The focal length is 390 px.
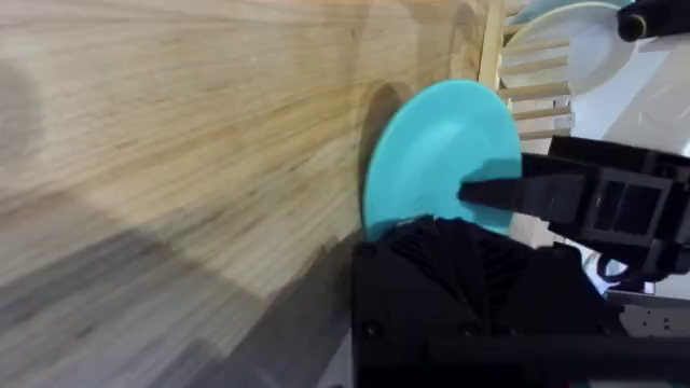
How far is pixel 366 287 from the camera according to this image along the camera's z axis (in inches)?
5.69

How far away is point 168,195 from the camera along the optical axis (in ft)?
0.322

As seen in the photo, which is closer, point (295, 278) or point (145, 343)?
point (145, 343)

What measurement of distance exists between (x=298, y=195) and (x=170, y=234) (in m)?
0.051

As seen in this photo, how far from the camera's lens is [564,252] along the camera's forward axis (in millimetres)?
162

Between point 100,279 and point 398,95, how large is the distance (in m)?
0.170

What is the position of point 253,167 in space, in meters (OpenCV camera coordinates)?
(-0.028, -0.010, 0.123)

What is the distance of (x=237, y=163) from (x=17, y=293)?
60mm

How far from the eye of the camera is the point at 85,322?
0.082 meters

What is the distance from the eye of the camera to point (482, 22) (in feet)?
1.217

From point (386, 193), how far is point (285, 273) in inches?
2.78

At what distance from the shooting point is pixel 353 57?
6.79 inches

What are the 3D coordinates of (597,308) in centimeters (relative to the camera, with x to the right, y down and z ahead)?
(9.0, 3.9, 13.8)

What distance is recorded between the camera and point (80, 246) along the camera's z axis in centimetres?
8.1

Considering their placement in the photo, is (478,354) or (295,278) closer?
(478,354)

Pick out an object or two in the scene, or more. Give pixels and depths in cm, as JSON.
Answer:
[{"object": "rack", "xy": [539, 91], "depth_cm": 38.9}]

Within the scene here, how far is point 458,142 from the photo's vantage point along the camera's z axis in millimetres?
210

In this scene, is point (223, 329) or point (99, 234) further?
point (223, 329)
